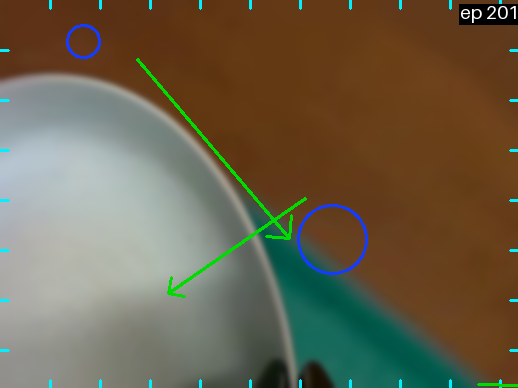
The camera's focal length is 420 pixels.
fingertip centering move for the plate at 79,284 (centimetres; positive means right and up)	-6.7, 0.2
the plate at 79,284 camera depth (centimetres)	13.0
